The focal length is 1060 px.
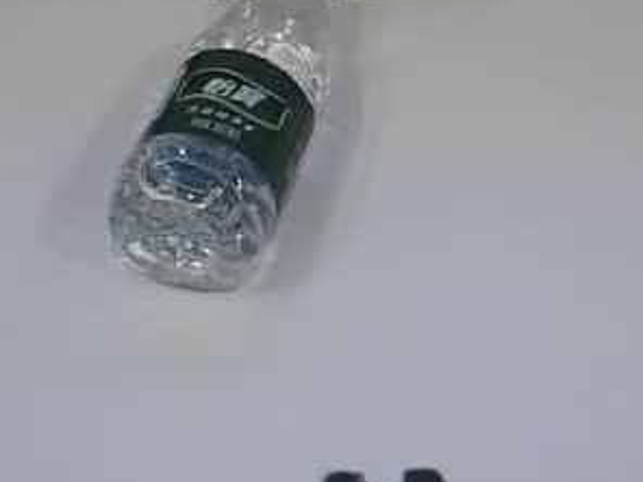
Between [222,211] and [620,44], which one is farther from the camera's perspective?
[620,44]

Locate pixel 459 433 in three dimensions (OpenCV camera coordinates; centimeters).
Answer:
(5.0, 7.0, 38.2)

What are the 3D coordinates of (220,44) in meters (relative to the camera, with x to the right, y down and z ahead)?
(-0.041, -0.081, 0.445)

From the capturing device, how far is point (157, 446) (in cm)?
38.2

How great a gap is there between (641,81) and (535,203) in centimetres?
10.1

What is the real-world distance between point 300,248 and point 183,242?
0.186 ft

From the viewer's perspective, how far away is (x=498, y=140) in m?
0.486

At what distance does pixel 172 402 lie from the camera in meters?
0.393

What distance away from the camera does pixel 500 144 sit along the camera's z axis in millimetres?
484

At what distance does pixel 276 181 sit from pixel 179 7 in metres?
0.172

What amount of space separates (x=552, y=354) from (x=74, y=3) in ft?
1.007

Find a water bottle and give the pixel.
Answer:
(222, 135)

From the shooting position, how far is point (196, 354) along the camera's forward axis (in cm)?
40.8

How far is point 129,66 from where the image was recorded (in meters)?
0.522

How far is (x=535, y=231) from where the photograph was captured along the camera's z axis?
1.469 ft

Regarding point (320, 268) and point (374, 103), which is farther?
point (374, 103)

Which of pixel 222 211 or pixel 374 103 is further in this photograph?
pixel 374 103

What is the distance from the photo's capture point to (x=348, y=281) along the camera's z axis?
1.414ft
